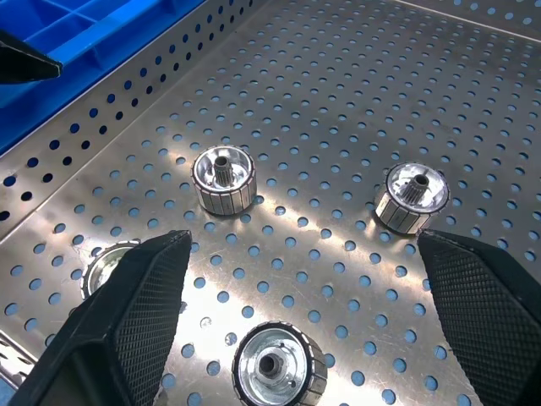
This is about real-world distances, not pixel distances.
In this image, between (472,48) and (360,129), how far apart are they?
0.572ft

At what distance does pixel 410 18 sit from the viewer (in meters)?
0.361

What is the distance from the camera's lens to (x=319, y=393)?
0.526 feet

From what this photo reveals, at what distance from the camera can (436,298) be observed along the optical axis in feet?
0.303

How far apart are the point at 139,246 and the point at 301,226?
0.520 ft

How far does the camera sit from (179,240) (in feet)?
0.304

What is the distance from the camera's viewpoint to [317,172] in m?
0.253

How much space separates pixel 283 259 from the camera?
217mm

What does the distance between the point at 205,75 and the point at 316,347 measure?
0.256 meters

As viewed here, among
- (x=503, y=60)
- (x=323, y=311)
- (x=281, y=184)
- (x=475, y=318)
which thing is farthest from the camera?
(x=503, y=60)

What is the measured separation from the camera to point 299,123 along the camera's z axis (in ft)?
0.919

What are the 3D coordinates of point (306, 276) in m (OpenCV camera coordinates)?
(0.026, 0.047, 0.213)

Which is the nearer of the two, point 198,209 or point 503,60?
point 198,209

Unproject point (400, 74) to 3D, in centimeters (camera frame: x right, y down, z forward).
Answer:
(12.7, -12.2, 31.2)

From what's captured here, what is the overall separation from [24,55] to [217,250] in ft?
0.477

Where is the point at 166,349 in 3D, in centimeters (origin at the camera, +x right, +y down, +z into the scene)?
(-2.4, 3.5, 8.0)

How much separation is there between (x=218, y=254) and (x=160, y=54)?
176mm

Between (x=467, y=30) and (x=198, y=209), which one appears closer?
(x=198, y=209)

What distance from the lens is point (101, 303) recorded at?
0.064m

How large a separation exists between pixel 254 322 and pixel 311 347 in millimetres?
49

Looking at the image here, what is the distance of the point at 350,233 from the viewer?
22.8 centimetres

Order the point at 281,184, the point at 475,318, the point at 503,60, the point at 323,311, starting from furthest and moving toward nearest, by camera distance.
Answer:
the point at 503,60
the point at 281,184
the point at 323,311
the point at 475,318
